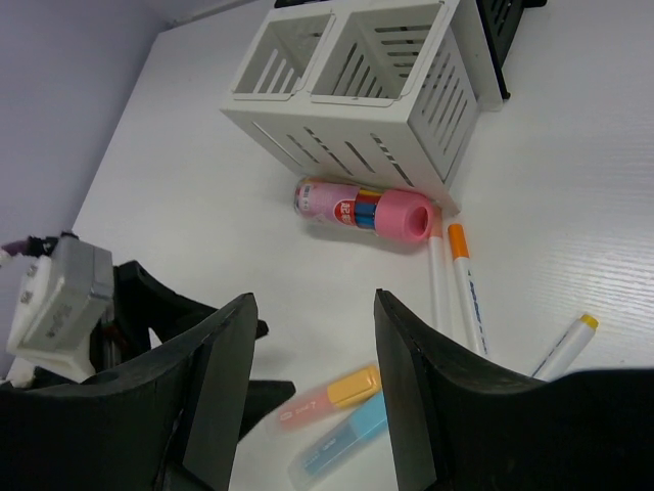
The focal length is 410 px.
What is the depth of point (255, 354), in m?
0.403
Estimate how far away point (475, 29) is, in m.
0.275
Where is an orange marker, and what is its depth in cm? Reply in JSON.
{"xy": [353, 389], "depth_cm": 32.3}
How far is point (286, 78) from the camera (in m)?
0.371
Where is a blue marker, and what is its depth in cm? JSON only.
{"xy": [366, 423], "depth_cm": 30.7}
